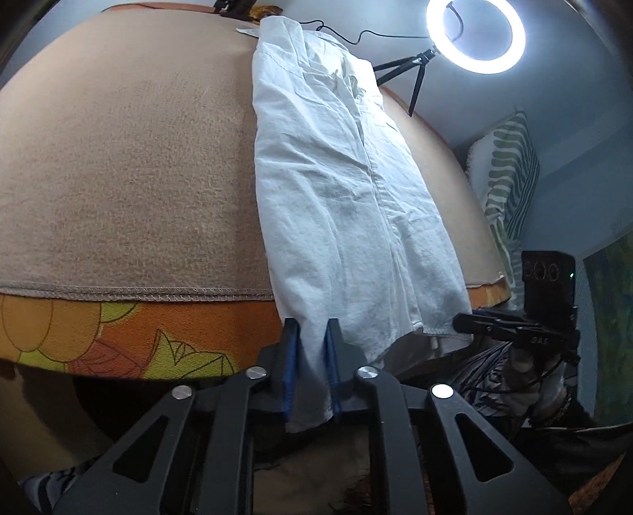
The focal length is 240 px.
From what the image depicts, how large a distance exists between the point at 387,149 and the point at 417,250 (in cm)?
14.1

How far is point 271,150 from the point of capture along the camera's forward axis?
15.7 cm

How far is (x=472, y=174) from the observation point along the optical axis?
30.00 inches

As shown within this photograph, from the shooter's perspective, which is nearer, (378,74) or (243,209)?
(243,209)

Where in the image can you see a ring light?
[476,35]

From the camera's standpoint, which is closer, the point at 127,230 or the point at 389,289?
the point at 127,230

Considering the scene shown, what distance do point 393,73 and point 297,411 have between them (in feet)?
2.06

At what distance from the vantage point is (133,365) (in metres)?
0.08

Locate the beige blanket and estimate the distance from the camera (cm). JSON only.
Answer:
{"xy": [131, 166], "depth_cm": 10.7}

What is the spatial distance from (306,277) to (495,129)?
1064mm

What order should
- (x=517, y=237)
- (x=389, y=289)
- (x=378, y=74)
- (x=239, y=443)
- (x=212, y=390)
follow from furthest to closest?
(x=517, y=237), (x=378, y=74), (x=389, y=289), (x=212, y=390), (x=239, y=443)

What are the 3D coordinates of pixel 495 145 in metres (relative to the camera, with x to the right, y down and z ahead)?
(0.723, -0.457, 0.671)

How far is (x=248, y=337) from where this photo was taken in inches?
4.78

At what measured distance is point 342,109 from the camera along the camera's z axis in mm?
223

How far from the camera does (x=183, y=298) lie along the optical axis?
0.11m

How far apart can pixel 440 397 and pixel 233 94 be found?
0.846ft

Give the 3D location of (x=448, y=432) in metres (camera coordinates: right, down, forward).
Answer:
(0.038, 0.047, 0.046)

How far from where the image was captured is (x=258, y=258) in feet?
0.46

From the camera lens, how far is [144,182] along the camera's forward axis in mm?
110

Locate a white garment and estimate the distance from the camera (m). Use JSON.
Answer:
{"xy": [348, 190], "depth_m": 0.176}
